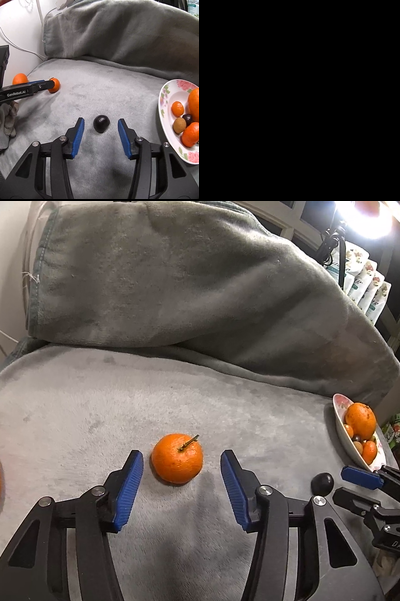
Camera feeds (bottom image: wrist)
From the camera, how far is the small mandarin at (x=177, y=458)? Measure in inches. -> 4.7in
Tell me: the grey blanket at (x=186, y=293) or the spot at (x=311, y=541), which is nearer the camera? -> the spot at (x=311, y=541)
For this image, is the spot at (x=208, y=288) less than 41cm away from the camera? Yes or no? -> yes
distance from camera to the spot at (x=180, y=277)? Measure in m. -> 0.167m
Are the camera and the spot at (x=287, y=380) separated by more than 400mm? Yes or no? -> no
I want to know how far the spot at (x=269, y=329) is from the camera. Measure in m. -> 0.235m
